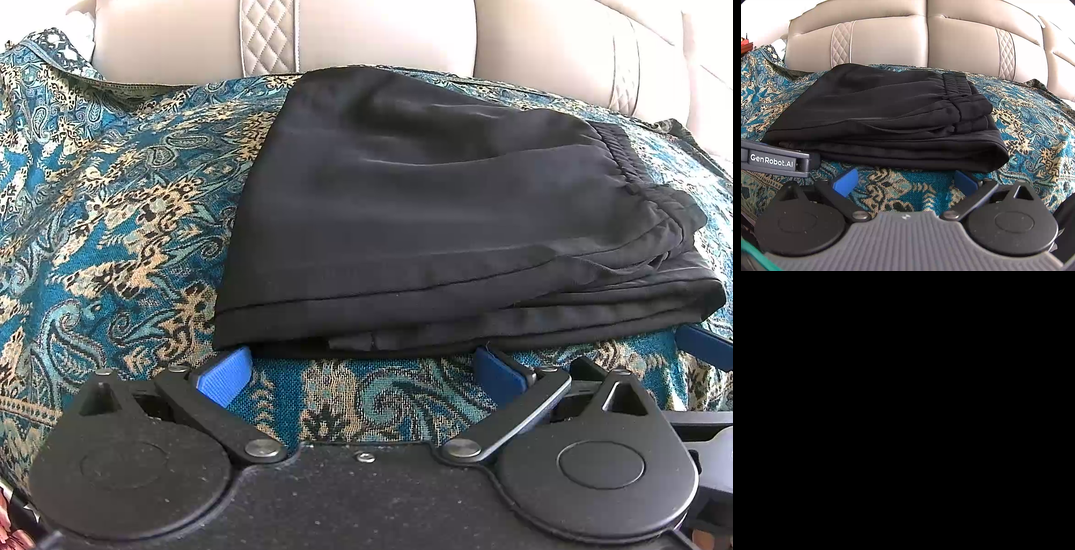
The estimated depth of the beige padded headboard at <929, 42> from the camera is 531 mm.
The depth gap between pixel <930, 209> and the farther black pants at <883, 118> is 45 mm.
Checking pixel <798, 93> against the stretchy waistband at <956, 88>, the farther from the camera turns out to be pixel <798, 93>.
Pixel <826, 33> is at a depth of 496 mm.
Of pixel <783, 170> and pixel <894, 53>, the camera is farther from pixel <894, 53>.
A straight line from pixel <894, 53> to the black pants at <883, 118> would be 451 mm long.
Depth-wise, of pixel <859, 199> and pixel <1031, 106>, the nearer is pixel <859, 199>.
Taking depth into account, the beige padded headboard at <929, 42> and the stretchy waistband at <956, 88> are 399 mm apart.
